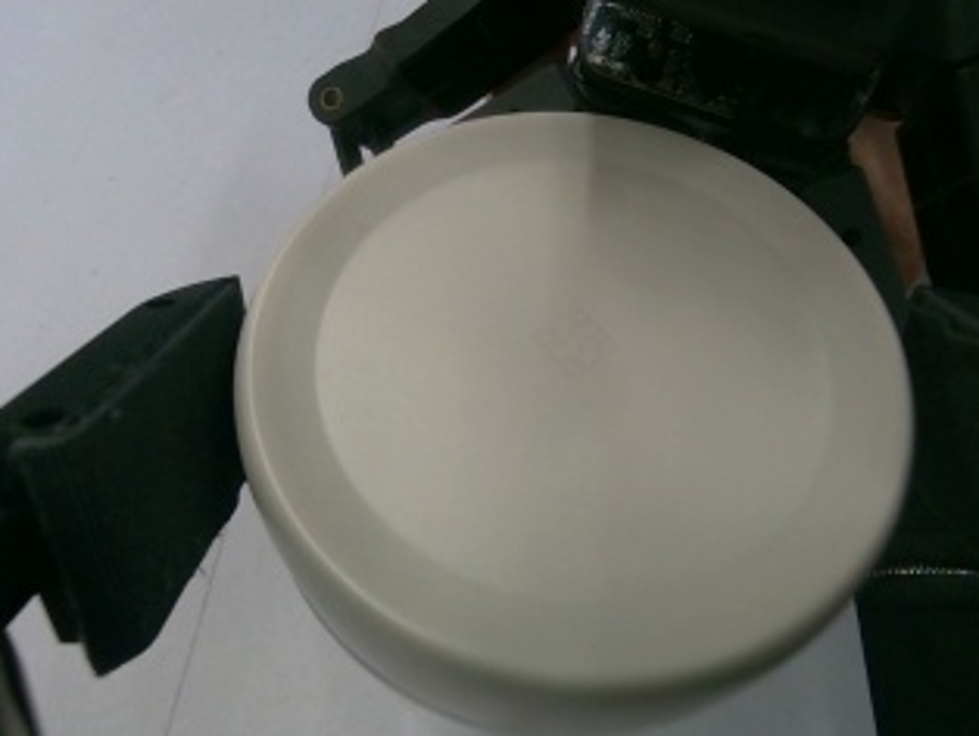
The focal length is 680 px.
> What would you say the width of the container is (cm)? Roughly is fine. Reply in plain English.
That'd be about 8 cm.
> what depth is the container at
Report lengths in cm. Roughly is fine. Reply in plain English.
Close to 8 cm.
